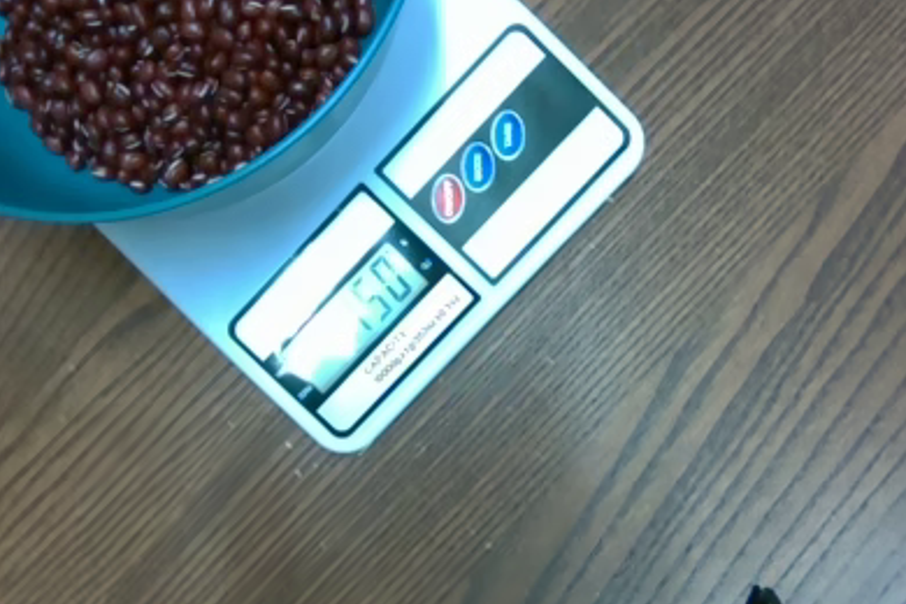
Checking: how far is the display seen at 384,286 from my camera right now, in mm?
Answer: 254 mm
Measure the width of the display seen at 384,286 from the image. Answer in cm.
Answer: 2.0 cm
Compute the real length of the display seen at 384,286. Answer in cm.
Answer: 5.5 cm
